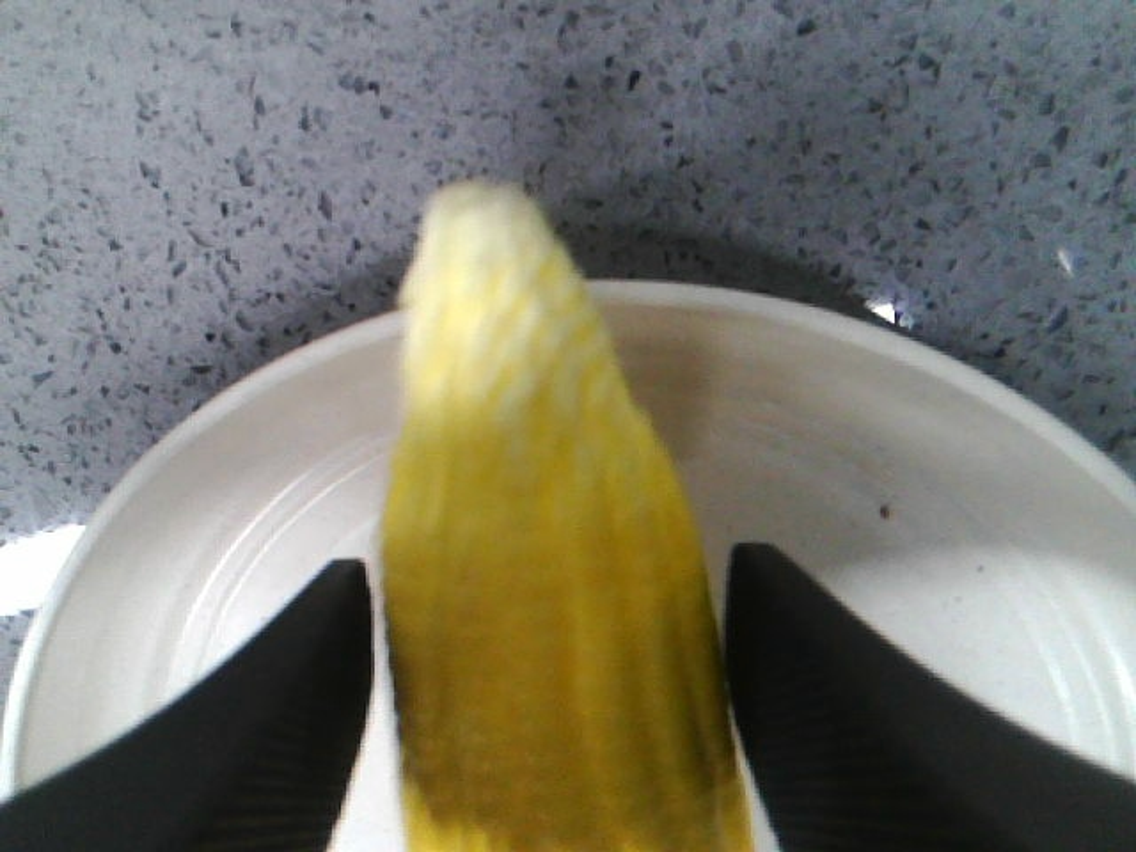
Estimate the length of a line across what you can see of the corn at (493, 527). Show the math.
Physical span ≈ 3.9 cm
Endpoints: (381, 538), (689, 509)
Span in the image = √((689 − 381)² + (538 − 509)²) = 309 px
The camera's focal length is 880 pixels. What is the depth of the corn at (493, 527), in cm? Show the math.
Distance = focal length × physical span ÷ span in the image = 880 × 3.9 ÷ 309 = 11.1 cm
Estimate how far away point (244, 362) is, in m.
0.155
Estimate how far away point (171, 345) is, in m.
0.155
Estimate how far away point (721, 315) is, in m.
0.122
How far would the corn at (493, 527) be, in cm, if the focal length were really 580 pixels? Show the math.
Distance = focal length × physical span ÷ span in the image = 580 × 3.9 ÷ 309 = 7.3 cm
